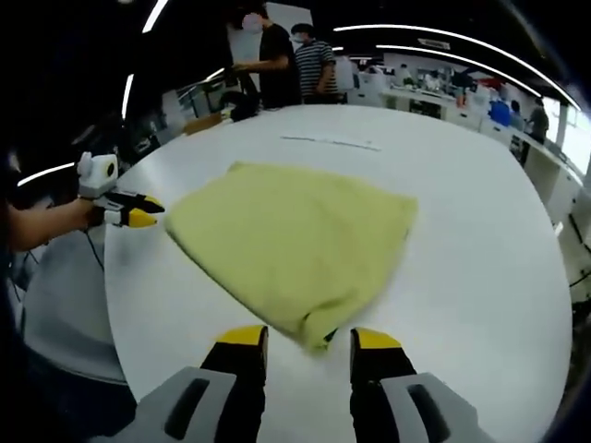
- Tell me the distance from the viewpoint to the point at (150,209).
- ~0.264 m
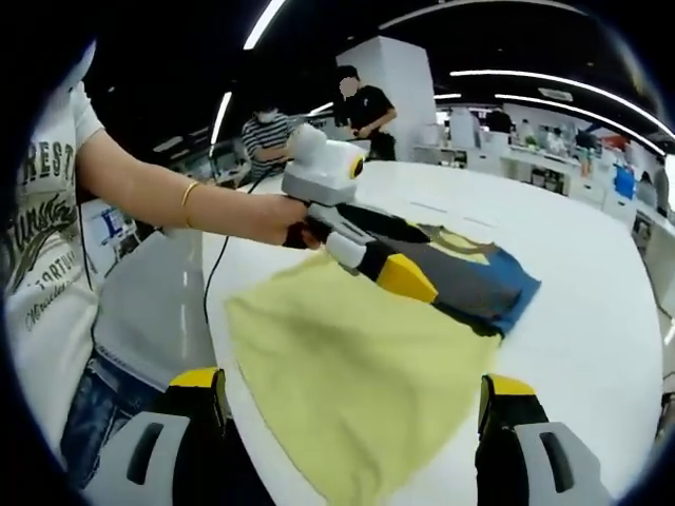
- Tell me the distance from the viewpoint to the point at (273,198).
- ~0.214 m
